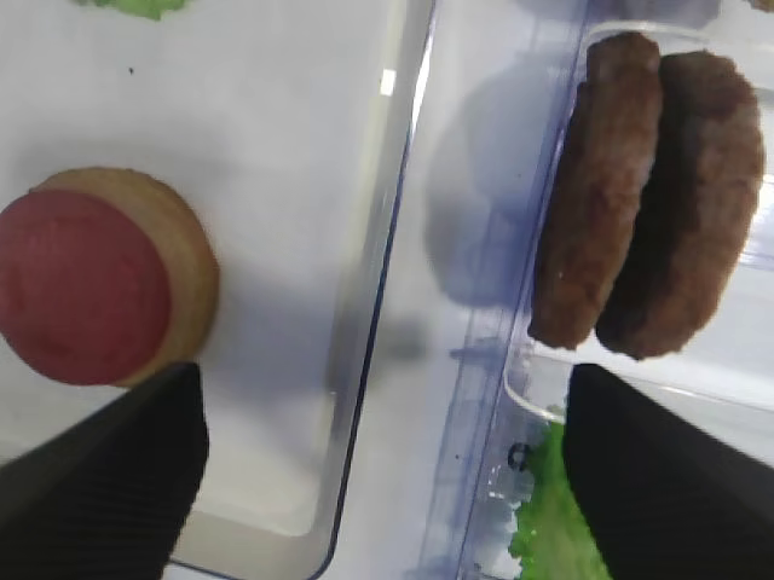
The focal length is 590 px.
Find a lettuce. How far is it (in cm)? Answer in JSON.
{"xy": [554, 544], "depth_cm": 21.2}
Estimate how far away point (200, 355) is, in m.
0.273
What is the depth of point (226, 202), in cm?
25.8
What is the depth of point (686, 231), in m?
0.142
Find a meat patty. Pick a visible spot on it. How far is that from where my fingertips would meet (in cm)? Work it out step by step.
Where the fingertips would meet: pixel (388, 392), depth ~ 12.2 cm
Meat patty: pixel (606, 162), depth ~ 14.1 cm
Ahead = object depth - fingertip depth = 14.1 - 12.2 = 1.9 cm
Right of the fingertips ~ 5.2 cm
Down from the fingertips ~ -5.1 cm
Total distance = sqrt(ahead**2 + right**2 + down**2) = sqrt(1.9**2 + 5.2**2 + (-5.1)**2) = 7.5 cm
